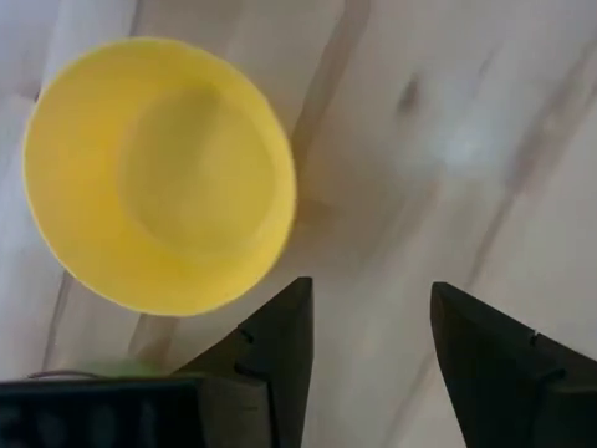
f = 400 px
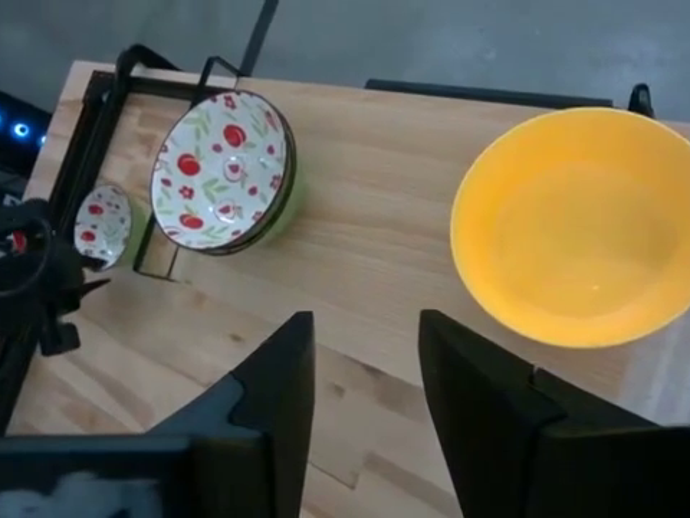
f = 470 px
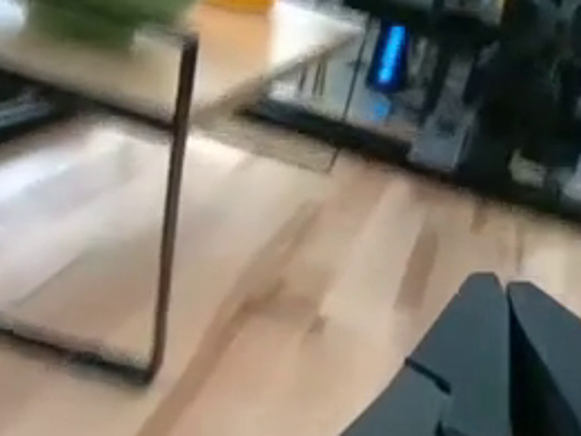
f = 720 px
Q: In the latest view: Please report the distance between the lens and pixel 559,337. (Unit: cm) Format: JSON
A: {"estimate_cm": 7.9}
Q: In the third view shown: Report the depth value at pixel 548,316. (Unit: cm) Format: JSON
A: {"estimate_cm": 8.5}
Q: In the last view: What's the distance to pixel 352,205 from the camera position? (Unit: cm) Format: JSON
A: {"estimate_cm": 69.5}
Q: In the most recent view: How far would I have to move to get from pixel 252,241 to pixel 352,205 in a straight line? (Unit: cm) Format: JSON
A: {"estimate_cm": 13.9}
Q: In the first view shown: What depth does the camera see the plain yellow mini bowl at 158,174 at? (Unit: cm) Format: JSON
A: {"estimate_cm": 22.8}
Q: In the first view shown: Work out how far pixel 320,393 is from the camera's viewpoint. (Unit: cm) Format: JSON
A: {"estimate_cm": 24.3}
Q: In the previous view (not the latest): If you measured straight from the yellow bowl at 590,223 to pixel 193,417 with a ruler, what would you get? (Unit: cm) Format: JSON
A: {"estimate_cm": 26.0}
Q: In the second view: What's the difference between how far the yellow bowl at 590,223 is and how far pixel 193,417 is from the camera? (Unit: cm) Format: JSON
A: {"estimate_cm": 20.4}
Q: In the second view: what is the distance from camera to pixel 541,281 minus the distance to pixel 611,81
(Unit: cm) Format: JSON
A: {"estimate_cm": -88.9}
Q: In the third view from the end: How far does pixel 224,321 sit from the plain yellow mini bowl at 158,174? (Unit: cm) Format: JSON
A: {"estimate_cm": 9.2}
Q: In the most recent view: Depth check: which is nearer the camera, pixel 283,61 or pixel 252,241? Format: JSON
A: {"estimate": "pixel 283,61"}
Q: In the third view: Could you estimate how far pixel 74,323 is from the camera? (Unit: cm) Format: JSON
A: {"estimate_cm": 45.6}
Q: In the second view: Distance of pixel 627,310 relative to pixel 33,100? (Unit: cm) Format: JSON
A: {"estimate_cm": 301.3}
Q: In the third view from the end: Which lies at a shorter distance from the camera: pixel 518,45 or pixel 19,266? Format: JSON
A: {"estimate": "pixel 518,45"}
